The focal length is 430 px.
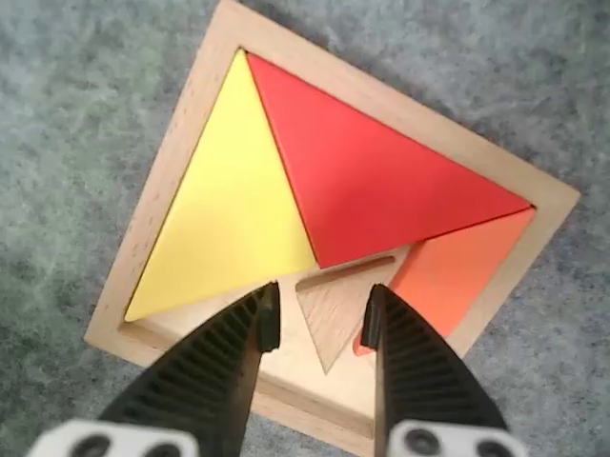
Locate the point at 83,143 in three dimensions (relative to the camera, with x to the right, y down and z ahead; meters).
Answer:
(-0.071, -0.026, 0.143)

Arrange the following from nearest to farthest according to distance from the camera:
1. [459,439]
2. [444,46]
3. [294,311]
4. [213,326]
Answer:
[459,439] < [213,326] < [444,46] < [294,311]

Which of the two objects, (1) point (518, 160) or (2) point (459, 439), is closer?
(2) point (459, 439)

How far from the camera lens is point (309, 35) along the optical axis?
129mm

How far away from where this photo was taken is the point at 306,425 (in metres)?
0.16

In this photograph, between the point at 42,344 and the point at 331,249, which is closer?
the point at 331,249

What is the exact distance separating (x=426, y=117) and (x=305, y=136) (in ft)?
0.12

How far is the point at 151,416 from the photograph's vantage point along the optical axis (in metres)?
0.08

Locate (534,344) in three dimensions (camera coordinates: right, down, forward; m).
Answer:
(0.086, 0.044, 0.159)

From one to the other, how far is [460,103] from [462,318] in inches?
2.77

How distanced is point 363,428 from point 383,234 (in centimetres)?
7.9

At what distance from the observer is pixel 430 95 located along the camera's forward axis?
132 millimetres

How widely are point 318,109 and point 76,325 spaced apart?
12.0 centimetres

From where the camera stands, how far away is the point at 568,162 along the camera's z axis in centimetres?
13.7

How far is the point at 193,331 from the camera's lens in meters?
0.10

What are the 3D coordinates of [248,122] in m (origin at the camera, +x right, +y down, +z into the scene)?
(-0.015, -0.030, 0.128)

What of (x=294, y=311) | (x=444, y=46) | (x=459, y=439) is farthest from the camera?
(x=294, y=311)

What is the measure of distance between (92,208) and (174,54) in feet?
0.20

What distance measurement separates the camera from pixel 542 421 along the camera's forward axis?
169 mm

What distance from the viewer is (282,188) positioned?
0.441ft

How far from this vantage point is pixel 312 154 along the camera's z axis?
0.425ft

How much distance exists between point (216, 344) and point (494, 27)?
11.6 cm
